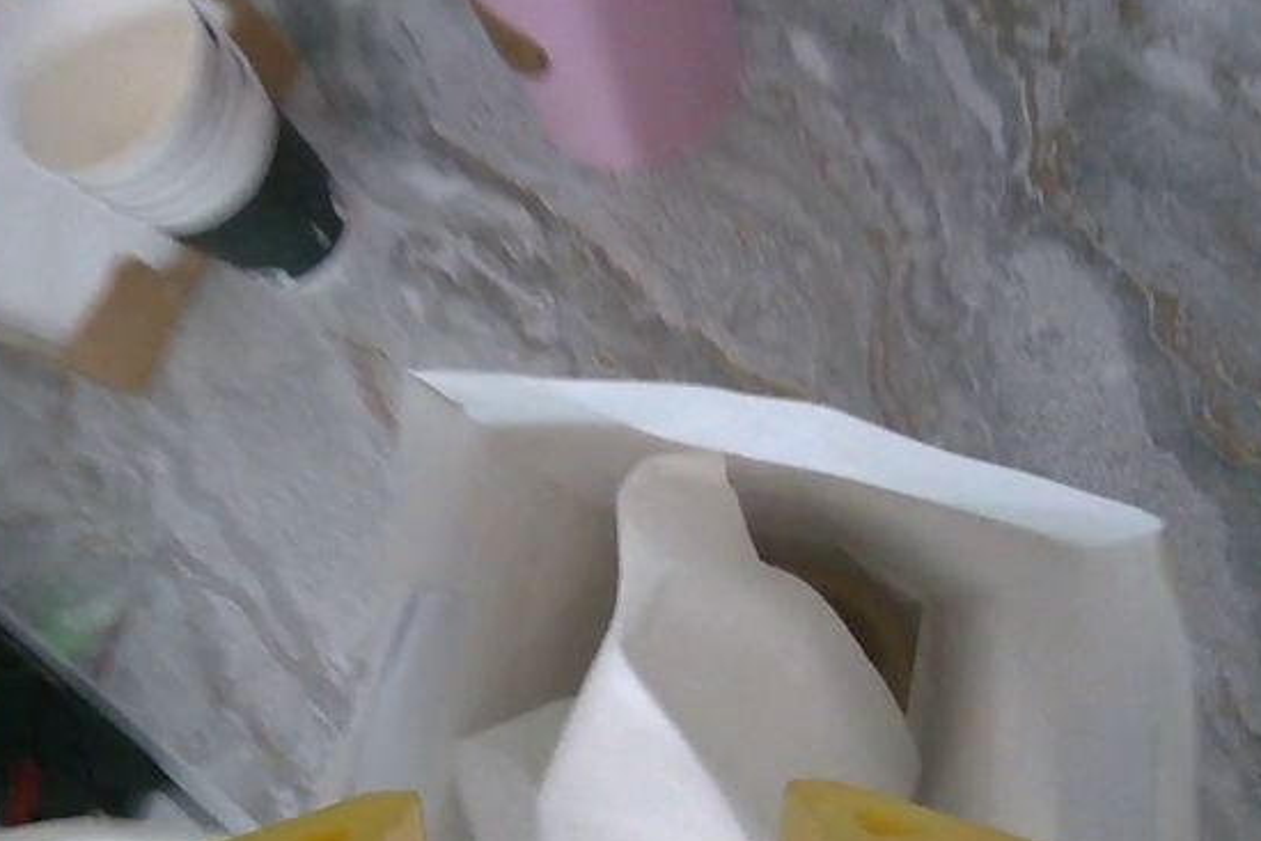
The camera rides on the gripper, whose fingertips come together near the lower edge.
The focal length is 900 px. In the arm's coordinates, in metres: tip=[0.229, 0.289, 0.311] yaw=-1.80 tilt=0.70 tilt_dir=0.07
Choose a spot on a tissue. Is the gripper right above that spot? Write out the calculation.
Tissue: at (707, 718)
Spot straight below the gripper: (699, 771)
Offset right in the image ≈ 0.001 m
Offset up in the image ≈ 0.008 m
Image right, in the arm's axes = (cos(yaw), sin(yaw)) = (cos(-1.80), sin(-1.80)) = (-0.227, -0.974)
Image up, in the arm's axes = (-sin(yaw), cos(yaw)) = (0.974, -0.227)
Move = offset right × image right + offset up × image up = 0.001 × (-0.227, -0.974) + 0.008 × (0.974, -0.227) = (0.008, -0.003) m
Target = tip + move = (0.229, 0.289) + (0.008, -0.003) = (0.237, 0.286) m
Length of the move = √(0.008² + (-0.003)²) = 0.009 m
Lined up (within 0.02 m)? 0.009 < 0.02, so yes
